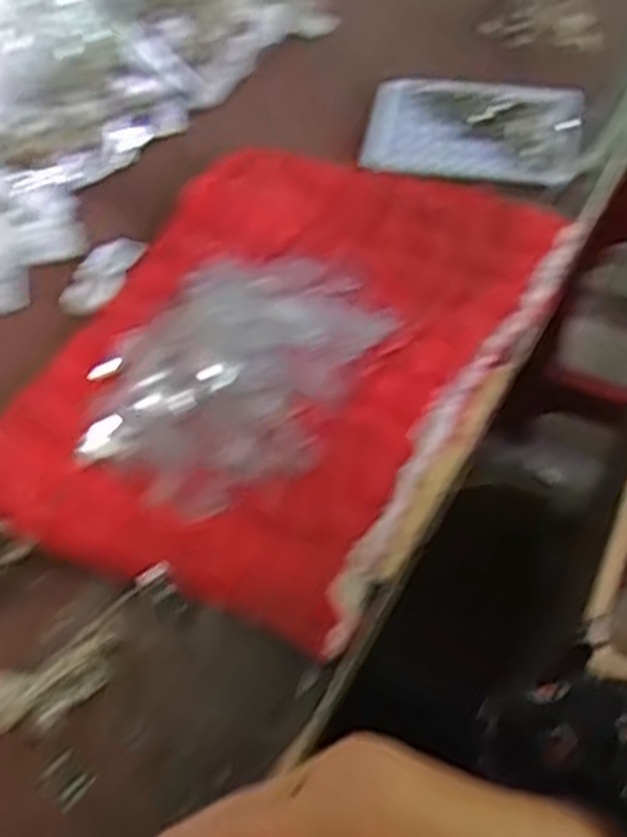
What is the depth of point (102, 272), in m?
0.553
